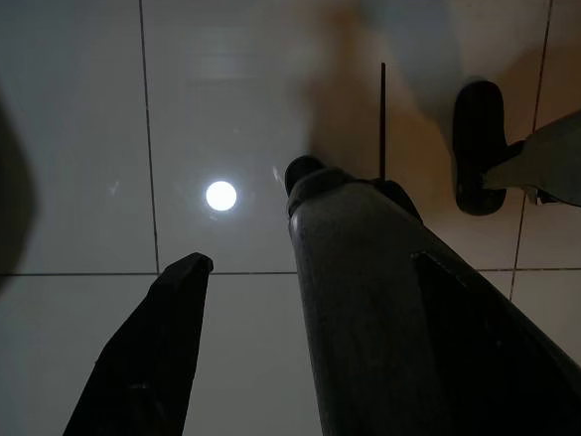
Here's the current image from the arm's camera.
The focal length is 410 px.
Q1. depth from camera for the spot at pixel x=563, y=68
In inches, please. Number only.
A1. 22.2

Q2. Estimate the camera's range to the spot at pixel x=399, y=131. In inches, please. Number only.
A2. 22.5

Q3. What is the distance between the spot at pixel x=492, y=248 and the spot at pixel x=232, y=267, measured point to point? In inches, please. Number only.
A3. 15.3

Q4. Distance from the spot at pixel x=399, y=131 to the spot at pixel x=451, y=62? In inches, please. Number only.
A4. 4.5

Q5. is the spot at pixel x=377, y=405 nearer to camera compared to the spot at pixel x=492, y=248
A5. yes

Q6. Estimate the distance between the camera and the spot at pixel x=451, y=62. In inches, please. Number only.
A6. 21.8

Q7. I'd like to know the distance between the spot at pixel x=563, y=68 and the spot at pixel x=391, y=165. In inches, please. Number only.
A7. 10.7

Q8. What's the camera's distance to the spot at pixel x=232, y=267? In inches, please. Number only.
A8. 24.1

